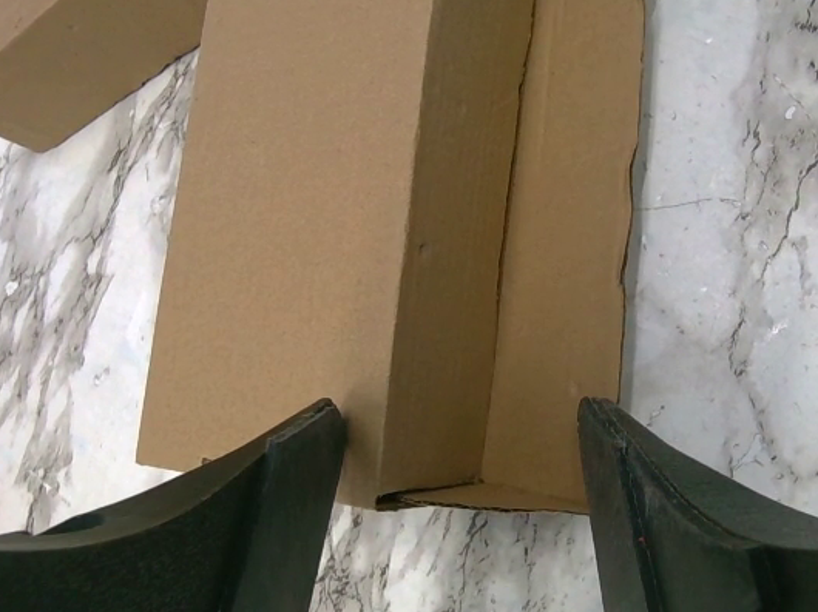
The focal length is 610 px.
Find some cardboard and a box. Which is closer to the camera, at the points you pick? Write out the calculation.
Cardboard: at (85, 28), depth ≈ 26.5 cm
Box: at (358, 258), depth ≈ 15.5 cm
Comparison: 15.5 < 26.5
Closer to the camera: box
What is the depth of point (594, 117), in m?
0.184
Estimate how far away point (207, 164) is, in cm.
18.5
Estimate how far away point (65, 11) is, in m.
0.256
